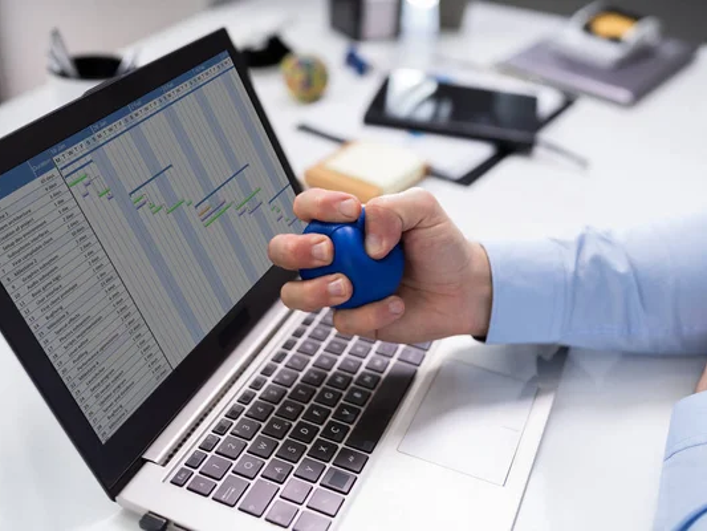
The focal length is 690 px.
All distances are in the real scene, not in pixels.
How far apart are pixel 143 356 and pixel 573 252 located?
1.19 ft

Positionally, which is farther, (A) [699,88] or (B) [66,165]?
(A) [699,88]

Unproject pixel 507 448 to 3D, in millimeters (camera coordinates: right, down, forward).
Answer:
(106, 126, 477)

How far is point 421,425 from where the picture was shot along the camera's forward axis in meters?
0.49

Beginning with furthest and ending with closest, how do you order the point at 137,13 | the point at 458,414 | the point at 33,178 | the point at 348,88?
the point at 137,13 > the point at 348,88 > the point at 458,414 > the point at 33,178

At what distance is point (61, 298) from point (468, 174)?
1.75 ft

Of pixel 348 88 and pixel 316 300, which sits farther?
pixel 348 88

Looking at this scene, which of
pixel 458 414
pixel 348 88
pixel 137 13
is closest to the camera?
pixel 458 414

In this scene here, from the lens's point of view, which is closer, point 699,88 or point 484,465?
point 484,465

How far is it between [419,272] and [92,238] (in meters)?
0.25

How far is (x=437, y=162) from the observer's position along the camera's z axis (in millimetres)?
828

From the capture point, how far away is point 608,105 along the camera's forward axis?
99cm

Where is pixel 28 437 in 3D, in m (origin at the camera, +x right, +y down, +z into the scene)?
(-0.23, 0.12, 0.49)

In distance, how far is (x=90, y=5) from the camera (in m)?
1.41

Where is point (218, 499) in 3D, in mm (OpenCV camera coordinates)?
(-84, 145, 427)

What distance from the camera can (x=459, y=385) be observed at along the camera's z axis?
0.53 m

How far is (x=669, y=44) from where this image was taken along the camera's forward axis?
3.63 feet

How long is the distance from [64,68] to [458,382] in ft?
1.86

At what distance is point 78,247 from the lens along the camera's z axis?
1.40ft

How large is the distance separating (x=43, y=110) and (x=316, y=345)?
575 mm

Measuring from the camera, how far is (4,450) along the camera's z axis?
1.58ft

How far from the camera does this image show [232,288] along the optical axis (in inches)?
21.0

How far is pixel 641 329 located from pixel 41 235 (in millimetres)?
455
